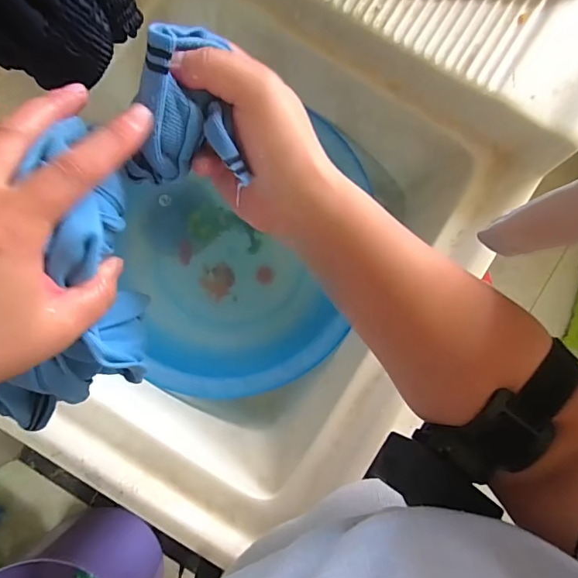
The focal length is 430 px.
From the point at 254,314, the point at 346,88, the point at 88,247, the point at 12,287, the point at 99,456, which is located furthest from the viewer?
the point at 254,314

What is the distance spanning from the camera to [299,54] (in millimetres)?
469

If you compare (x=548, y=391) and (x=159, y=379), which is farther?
(x=159, y=379)

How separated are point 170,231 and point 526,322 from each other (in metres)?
0.475

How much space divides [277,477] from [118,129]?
1.197ft

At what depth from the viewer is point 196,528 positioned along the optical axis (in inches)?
15.29

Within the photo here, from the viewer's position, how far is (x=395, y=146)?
512 millimetres

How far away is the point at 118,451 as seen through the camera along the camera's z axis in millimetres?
392

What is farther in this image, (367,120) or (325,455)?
(367,120)

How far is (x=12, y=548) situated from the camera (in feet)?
3.582

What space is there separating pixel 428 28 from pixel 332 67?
10.3 cm

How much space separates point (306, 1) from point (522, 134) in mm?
235

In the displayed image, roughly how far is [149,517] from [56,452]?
0.333ft

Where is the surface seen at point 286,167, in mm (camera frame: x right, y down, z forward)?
(-2, -61, 217)

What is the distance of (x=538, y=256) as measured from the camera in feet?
4.392

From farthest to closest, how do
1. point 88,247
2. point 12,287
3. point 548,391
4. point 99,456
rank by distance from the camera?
point 99,456
point 548,391
point 88,247
point 12,287

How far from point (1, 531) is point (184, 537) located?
3.466 feet

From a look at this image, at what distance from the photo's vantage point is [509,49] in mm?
389

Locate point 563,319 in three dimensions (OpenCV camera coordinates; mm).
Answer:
(845, 96, 1348)

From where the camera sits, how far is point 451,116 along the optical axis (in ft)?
1.399

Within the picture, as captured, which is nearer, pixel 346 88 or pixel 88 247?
pixel 88 247

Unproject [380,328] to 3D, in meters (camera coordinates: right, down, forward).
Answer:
(0.051, 0.022, 0.244)

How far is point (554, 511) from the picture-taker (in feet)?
0.681
